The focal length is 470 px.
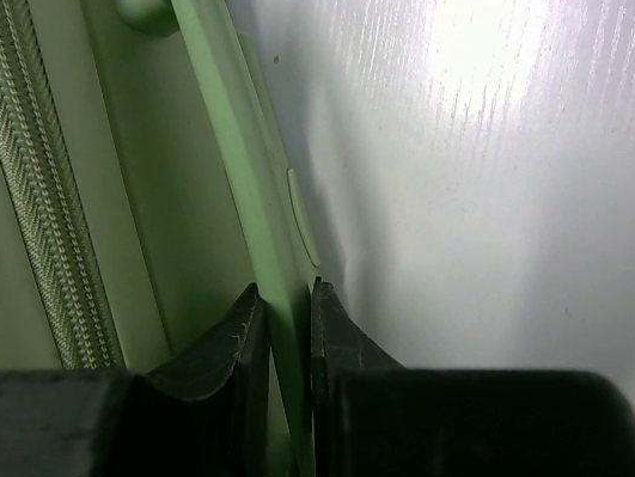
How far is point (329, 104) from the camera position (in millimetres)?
196

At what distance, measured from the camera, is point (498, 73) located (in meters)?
0.167

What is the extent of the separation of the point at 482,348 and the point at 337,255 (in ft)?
0.234

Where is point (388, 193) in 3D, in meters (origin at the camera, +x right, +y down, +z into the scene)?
(0.029, -0.019, 0.193)

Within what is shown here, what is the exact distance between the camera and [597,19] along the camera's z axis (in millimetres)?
151

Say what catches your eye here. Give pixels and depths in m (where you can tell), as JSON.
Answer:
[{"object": "zipper track", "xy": [37, 187], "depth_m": 0.140}, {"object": "luggage", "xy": [233, 176]}]

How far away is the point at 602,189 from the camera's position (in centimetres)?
16.1

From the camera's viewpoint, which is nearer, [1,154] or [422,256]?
[1,154]

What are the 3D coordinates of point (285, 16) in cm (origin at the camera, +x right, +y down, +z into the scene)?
(-1.4, -9.4, 19.6)

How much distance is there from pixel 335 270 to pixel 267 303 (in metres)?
0.089

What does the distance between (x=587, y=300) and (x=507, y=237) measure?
36mm

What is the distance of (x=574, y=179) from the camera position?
6.44 inches

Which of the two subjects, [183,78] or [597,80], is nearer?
[597,80]

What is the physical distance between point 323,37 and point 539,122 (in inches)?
3.57

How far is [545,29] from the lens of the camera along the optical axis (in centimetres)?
15.8

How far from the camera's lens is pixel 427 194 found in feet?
0.611

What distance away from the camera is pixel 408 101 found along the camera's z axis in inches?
7.17
